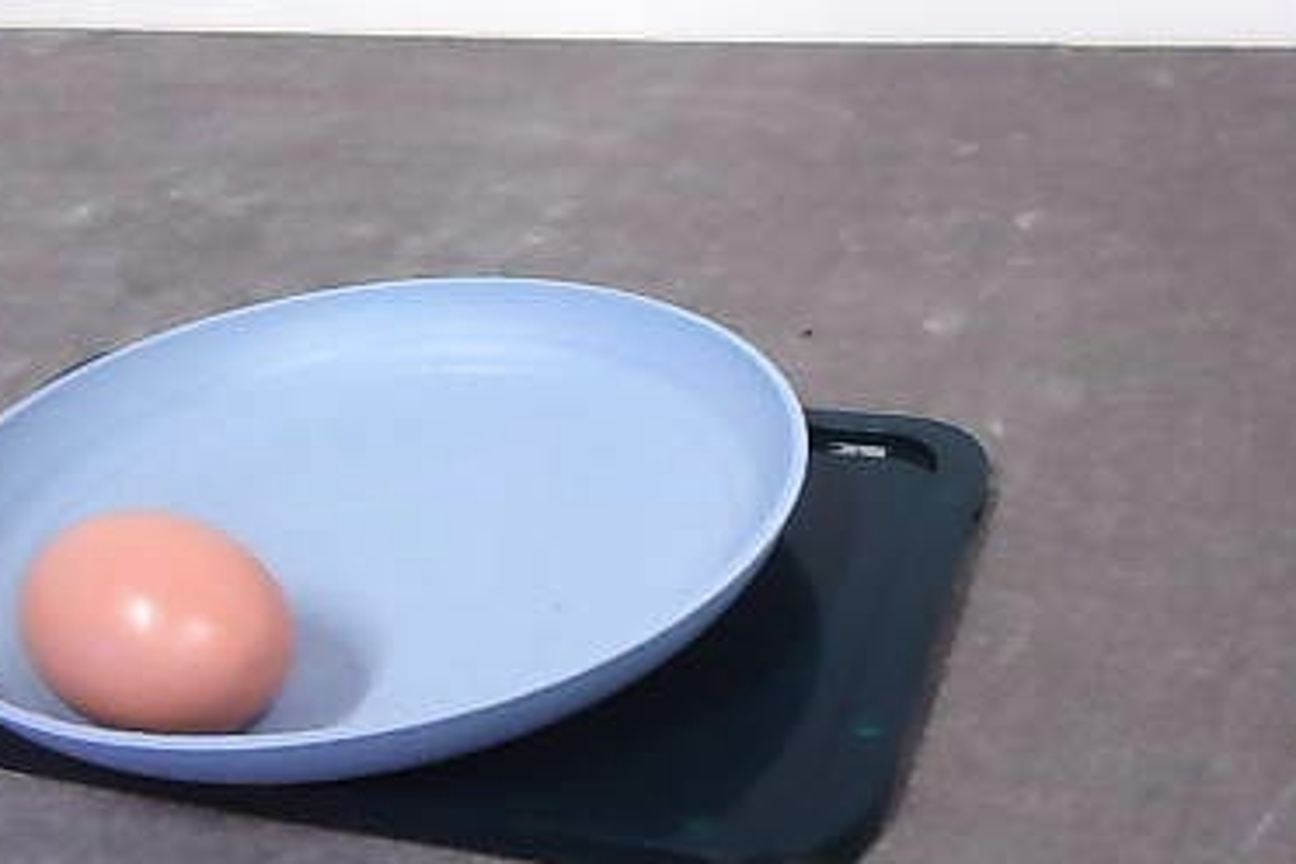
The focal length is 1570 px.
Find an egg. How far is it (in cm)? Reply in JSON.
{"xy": [158, 625], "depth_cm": 29.6}
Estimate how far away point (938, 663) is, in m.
0.335
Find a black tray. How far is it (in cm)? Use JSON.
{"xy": [754, 754], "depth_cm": 31.0}
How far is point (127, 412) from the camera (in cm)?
40.4
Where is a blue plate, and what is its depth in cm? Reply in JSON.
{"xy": [506, 486], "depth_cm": 39.5}
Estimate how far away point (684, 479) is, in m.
0.384
